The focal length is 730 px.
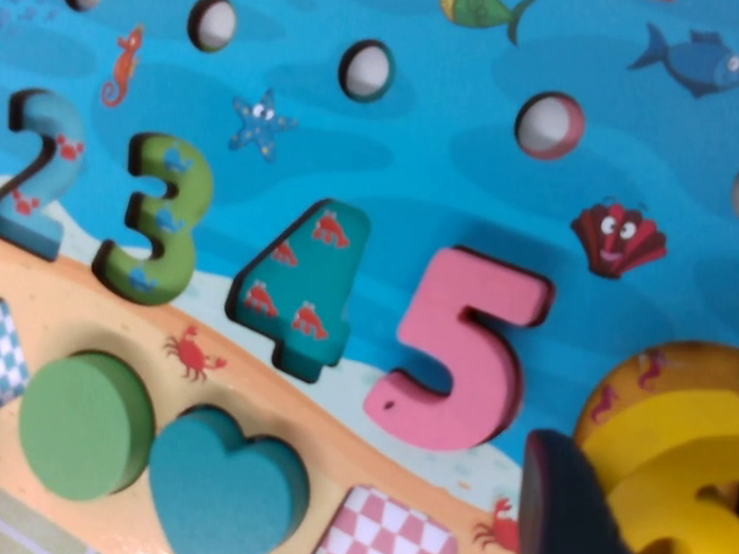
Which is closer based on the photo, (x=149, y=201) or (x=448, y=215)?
(x=448, y=215)

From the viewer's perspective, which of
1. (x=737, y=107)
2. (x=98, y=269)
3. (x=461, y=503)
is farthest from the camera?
(x=98, y=269)

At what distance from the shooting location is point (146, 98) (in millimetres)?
161

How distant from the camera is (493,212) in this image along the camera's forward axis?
13.4cm

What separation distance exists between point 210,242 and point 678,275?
0.302ft

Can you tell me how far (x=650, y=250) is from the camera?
12.5 cm

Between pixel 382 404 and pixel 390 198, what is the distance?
0.039 metres

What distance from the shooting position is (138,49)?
16.1 cm

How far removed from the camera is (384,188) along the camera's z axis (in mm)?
142

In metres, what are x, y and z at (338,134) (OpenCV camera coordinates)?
(-0.006, -0.028, 0.144)

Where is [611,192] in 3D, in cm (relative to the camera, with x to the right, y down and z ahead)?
(4.1, -1.4, 12.6)

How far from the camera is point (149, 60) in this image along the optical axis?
16.0 centimetres

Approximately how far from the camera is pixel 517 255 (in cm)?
13.3

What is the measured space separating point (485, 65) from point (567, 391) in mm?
60

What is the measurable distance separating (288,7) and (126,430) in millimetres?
97

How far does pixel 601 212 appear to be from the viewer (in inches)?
5.01

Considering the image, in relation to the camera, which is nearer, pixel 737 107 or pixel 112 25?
pixel 737 107

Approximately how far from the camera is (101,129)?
0.545 ft

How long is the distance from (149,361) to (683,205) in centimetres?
11.4

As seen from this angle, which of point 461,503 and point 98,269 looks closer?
point 461,503

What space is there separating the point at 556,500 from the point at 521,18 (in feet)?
0.273

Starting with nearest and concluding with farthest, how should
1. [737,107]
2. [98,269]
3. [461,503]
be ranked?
[737,107]
[461,503]
[98,269]

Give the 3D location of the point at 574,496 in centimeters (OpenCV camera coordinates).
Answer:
(2.5, 2.7, 9.1)
